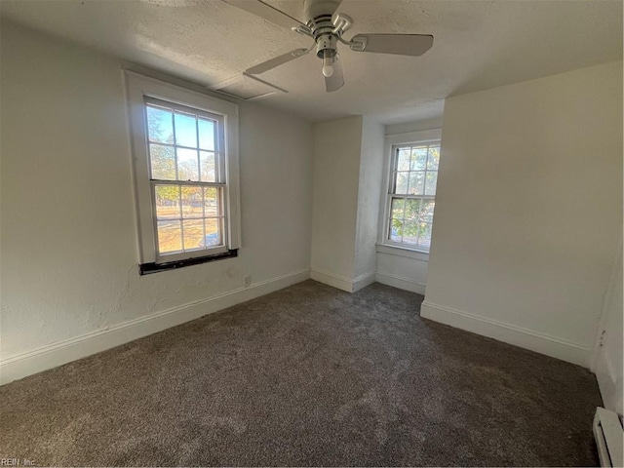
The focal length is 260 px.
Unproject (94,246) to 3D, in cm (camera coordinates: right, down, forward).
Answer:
(-167, 9, 199)

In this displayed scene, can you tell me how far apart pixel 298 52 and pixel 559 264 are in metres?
2.48

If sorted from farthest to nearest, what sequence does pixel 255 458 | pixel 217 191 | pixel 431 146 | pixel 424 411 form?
pixel 431 146
pixel 217 191
pixel 424 411
pixel 255 458

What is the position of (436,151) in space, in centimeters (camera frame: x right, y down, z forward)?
(158, -105, 330)

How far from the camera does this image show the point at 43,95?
170cm

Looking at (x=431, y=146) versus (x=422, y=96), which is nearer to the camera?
(x=422, y=96)

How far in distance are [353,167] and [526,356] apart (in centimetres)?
252

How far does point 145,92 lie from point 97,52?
13.5 inches

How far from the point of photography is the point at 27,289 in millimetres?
1767

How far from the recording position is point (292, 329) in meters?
2.50

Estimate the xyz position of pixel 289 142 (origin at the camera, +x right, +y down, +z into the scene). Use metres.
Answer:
(-0.29, -1.16, 3.32)

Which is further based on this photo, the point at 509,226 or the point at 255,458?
the point at 509,226

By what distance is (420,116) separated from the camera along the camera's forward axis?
10.2 ft

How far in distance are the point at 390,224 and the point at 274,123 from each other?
2093mm

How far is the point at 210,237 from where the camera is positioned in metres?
2.74

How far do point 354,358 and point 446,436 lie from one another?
0.78m

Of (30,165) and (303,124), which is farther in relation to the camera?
(303,124)

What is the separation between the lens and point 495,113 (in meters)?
2.24

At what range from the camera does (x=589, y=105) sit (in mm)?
1888

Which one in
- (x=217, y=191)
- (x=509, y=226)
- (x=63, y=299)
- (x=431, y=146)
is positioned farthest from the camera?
(x=431, y=146)

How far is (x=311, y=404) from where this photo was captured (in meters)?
1.64

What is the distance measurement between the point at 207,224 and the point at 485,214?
268 centimetres

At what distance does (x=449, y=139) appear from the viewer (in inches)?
98.0
